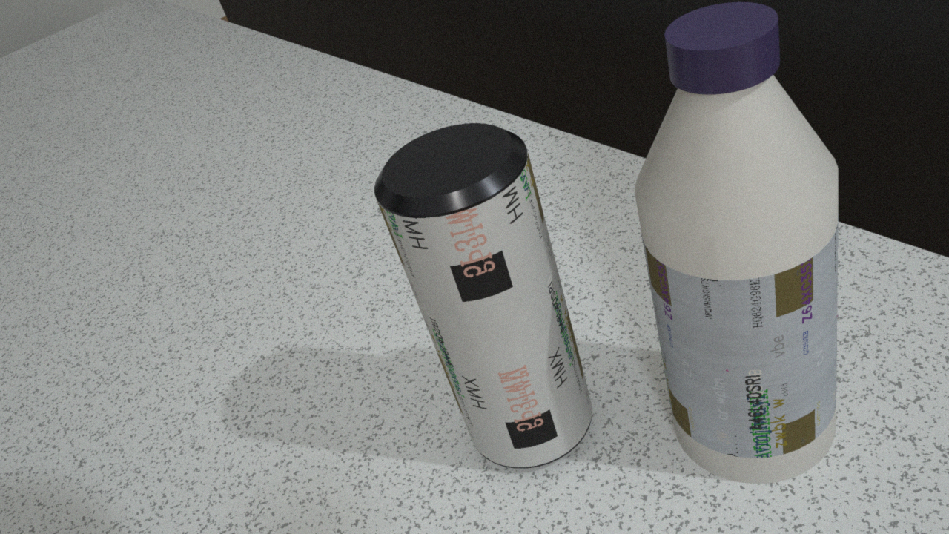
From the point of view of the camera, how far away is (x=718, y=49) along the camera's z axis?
0.213m

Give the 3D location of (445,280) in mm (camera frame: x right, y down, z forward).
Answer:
(-9, 5, 269)

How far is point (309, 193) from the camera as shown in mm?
563

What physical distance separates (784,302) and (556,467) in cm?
12.3

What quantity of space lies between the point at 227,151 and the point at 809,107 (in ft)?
1.421

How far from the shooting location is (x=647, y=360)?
359 millimetres

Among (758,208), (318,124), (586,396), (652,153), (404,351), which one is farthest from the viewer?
(318,124)

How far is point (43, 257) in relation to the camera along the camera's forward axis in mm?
591

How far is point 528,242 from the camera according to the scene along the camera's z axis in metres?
0.270

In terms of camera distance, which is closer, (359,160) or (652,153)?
(652,153)

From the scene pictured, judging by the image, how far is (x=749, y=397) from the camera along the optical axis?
270 millimetres

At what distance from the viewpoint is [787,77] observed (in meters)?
0.505

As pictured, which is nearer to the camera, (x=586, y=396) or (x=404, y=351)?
(x=586, y=396)

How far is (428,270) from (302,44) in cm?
89.6

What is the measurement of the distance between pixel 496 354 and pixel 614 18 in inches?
15.17

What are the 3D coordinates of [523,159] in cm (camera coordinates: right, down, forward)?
(1.6, -3.5, 26.3)

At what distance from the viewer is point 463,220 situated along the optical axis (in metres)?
0.253

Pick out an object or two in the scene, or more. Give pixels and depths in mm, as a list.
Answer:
- bottle (741, 253): 234 mm
